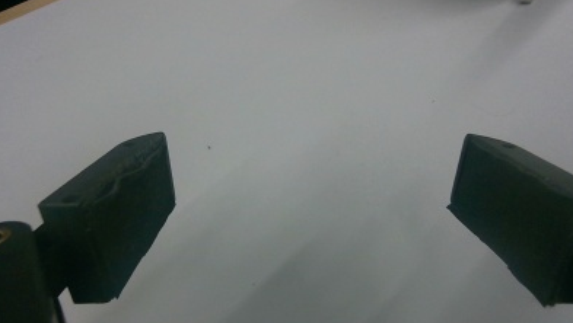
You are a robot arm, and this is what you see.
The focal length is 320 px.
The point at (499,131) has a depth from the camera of 15.2 cm.
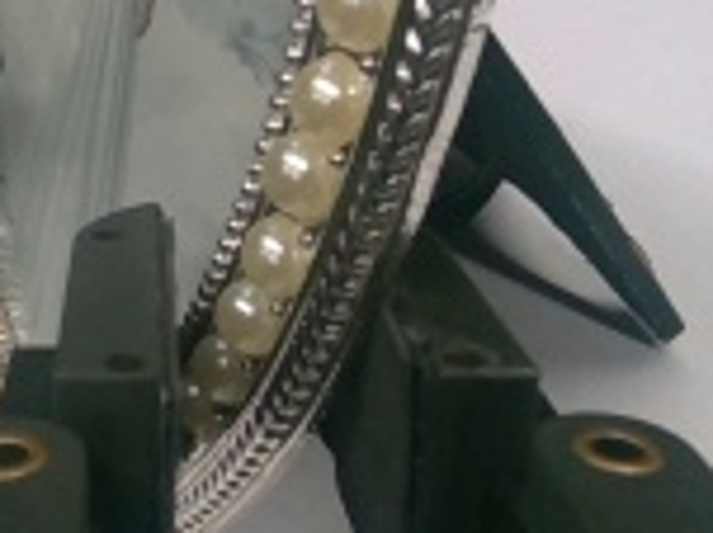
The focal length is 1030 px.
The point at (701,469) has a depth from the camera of 7.3 cm.
